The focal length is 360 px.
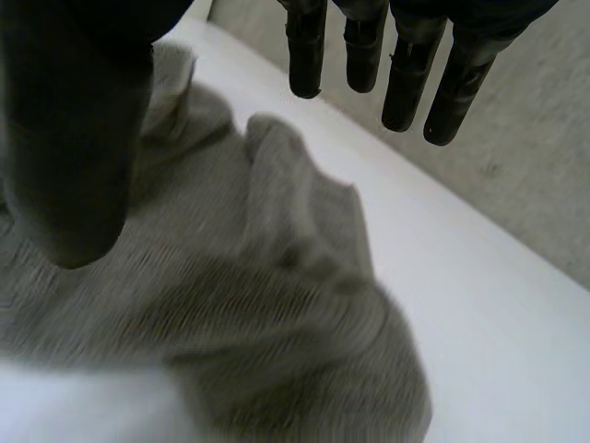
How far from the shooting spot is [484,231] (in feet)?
1.936

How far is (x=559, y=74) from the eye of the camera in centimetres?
55.2

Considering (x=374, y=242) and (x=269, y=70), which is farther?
(x=269, y=70)

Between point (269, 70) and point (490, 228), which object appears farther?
point (269, 70)

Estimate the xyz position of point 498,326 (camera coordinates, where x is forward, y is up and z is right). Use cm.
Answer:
(36.3, -10.8, 20.8)

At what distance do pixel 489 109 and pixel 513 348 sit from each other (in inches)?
17.09

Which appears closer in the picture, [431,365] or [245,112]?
[431,365]

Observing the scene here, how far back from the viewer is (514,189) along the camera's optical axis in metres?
0.618

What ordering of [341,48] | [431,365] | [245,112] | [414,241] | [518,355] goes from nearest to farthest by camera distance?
1. [431,365]
2. [518,355]
3. [414,241]
4. [245,112]
5. [341,48]

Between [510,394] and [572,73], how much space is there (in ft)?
1.661

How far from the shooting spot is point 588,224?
1.862 feet

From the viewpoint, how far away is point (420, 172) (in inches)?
27.40

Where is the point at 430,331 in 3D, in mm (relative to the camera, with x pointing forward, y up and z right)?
(305, -96, 117)

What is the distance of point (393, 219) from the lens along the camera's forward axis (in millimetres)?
459

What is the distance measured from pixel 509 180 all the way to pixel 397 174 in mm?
196

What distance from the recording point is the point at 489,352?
0.319m

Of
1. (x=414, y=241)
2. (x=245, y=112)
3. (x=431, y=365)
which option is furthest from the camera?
(x=245, y=112)

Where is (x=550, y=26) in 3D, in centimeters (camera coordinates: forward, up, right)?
(54.6, 29.2, 39.3)

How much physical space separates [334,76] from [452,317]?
0.594m

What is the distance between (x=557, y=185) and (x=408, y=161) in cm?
24.6

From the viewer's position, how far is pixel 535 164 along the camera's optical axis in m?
0.594

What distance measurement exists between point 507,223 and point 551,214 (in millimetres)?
66

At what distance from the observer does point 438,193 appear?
637mm
